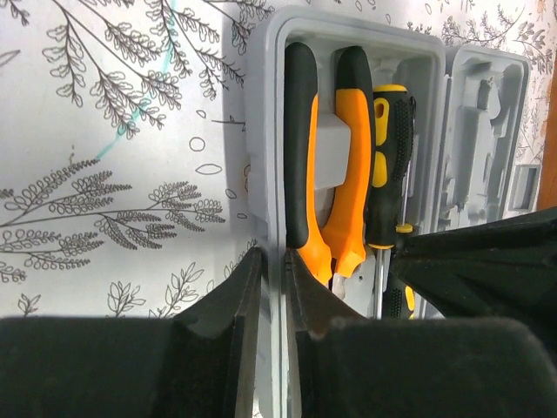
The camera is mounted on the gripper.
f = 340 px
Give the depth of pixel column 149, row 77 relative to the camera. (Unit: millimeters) approx. 116 millimetres
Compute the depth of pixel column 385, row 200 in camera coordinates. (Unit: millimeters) approx. 174 millimetres
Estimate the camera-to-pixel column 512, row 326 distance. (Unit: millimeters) approx. 34 millimetres
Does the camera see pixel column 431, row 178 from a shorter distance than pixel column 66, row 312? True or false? false
